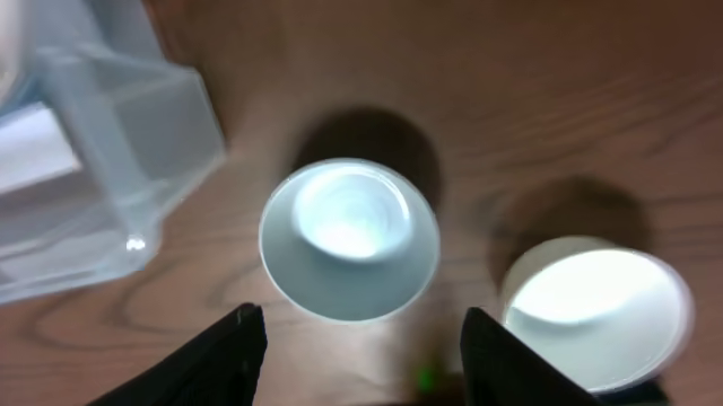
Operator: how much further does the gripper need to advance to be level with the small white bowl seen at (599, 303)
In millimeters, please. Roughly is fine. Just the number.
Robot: 160
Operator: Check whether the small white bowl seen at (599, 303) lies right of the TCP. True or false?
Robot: true
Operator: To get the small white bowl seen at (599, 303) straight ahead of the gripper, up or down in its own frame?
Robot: down
